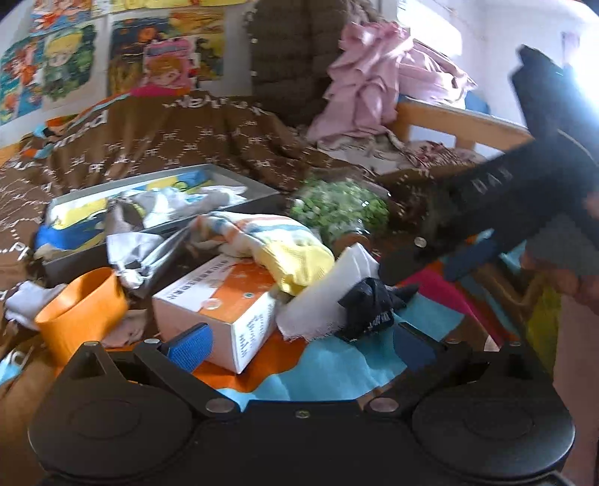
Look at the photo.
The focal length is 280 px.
[request] Where along the depth axis is the box @ (225,310), counting from the camera?
[A] 7.1 inches [B] 10.4 inches
[reply] [A]
[request] Who's closer to the camera, the black sock @ (369,305) or the surface at (224,420)?
[A] the black sock @ (369,305) [B] the surface at (224,420)
[reply] [B]
[request] How far from the camera would you say the white cloth @ (326,299) is?
[A] 8.8 inches [B] 1.0 inches [C] 2.1 inches [D] 4.3 inches
[reply] [A]
